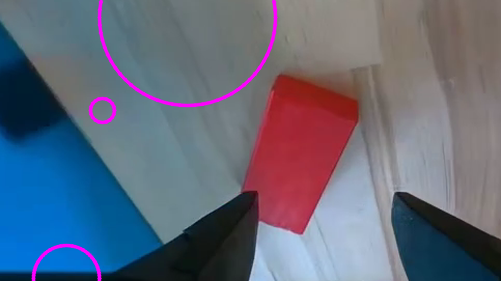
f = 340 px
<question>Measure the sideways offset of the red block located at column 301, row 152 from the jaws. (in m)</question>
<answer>0.010m left</answer>
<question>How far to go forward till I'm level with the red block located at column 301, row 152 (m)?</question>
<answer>About 0.015m</answer>
